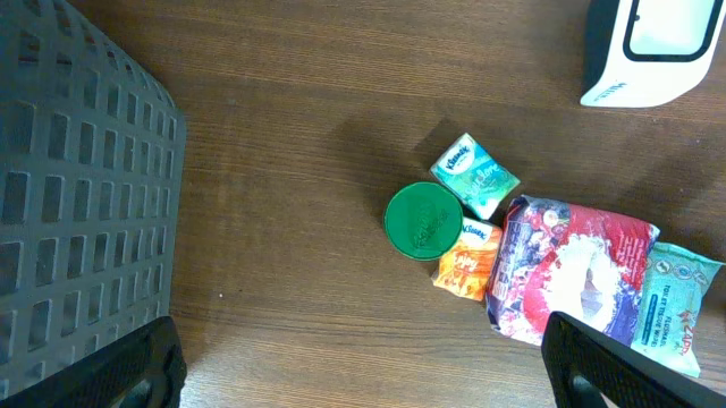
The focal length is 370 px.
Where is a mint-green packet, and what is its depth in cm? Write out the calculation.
Pixel: (465, 169)
Endpoints: (445, 151), (500, 200)
Size in pixels = √((500 − 445)² + (200 − 151)²) = 74 px
Actual size ≈ 7.2 cm
Depth = focal length × actual size / size in pixels = 370 × 7.2 / 74 = 36.0 cm
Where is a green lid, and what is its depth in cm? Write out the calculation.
Pixel: (424, 217)
Endpoints: (396, 247), (451, 193)
Size in pixels = √((451 − 396)² + (247 − 193)²) = 77 px
Actual size ≈ 6.5 cm
Depth = focal length × actual size / size in pixels = 370 × 6.5 / 77 = 31.2 cm
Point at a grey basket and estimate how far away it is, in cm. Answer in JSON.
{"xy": [94, 128], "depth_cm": 25.0}
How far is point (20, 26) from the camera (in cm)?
18.9
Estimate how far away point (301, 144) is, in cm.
39.8
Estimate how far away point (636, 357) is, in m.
0.072
